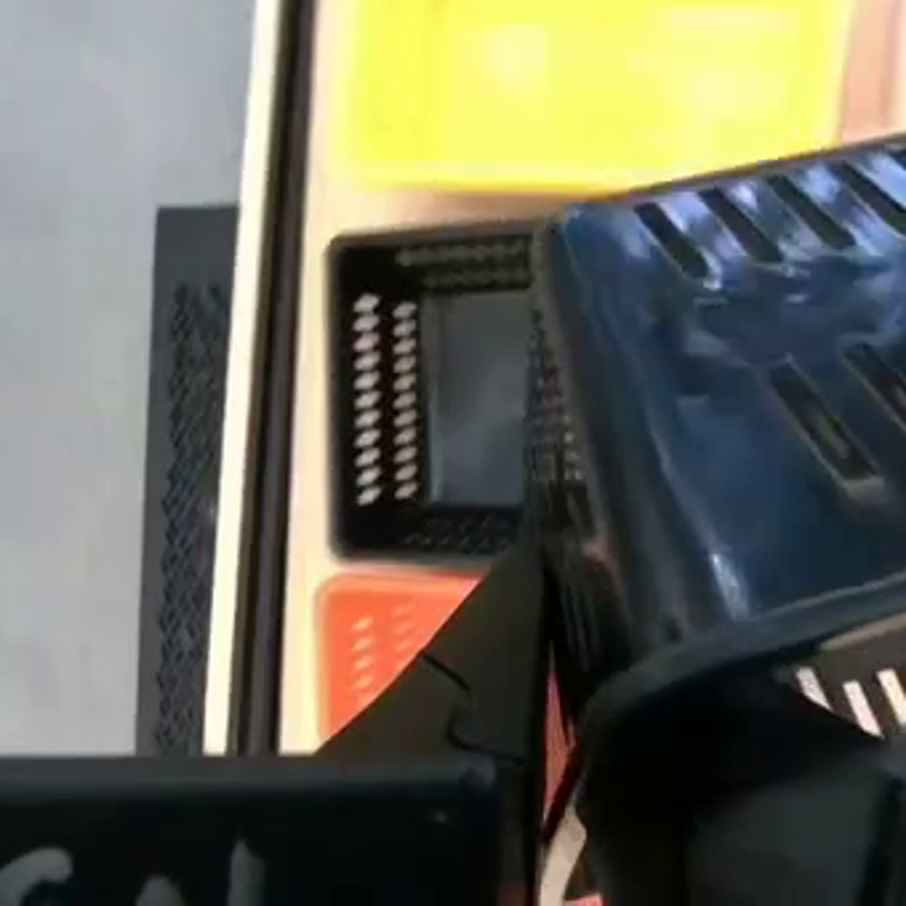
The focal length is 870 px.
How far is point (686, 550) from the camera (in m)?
0.070
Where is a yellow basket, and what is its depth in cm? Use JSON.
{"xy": [560, 67], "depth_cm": 32.1}
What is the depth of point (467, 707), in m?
0.066
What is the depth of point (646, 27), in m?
0.311
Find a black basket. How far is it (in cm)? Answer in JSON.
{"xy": [433, 283], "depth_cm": 31.7}
